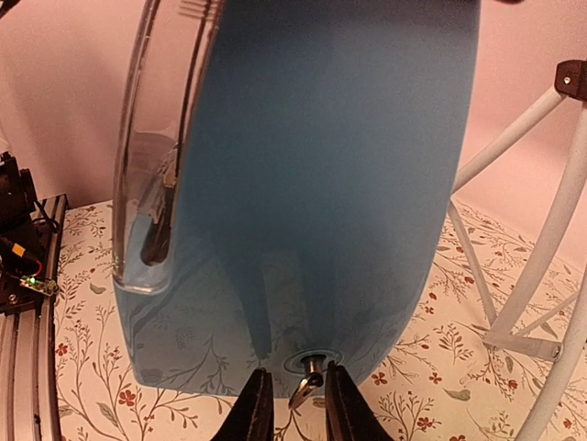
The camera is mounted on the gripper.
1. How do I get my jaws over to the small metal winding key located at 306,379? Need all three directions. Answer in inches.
That's 0.1 inches right, 0.0 inches down and 0.0 inches back.
